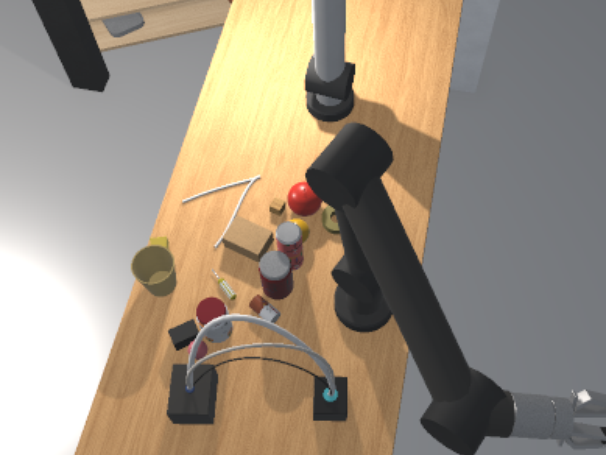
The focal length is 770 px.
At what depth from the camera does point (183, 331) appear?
61.41 inches

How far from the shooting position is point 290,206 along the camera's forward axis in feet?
5.516

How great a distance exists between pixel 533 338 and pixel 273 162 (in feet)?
3.582

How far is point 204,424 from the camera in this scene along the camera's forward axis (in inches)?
59.34

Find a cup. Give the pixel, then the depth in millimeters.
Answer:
(155,270), 1653 millimeters

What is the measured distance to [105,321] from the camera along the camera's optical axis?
8.006 ft

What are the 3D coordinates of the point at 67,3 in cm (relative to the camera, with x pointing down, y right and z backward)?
(-71.6, -75.3, -246.6)

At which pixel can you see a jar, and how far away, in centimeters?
[211,312], 150.5 centimeters

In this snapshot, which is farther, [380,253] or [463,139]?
[463,139]

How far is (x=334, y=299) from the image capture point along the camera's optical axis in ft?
5.211

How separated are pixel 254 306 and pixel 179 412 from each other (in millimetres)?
266

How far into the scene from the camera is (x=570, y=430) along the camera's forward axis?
1191 mm

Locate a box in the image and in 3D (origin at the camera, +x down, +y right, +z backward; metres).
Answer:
(248, 239), at (0.025, -0.116, -1.649)

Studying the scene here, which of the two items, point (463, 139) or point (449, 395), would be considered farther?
point (463, 139)

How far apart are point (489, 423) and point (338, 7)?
0.843 m

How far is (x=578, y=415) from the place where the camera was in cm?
120.2

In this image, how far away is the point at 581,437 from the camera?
122.1 centimetres

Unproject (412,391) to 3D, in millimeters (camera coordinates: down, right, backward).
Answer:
(492, 327, -2303)

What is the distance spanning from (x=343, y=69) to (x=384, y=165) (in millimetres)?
604

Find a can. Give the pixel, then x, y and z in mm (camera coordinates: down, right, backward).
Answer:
[290,243], at (33, -25, -1540)
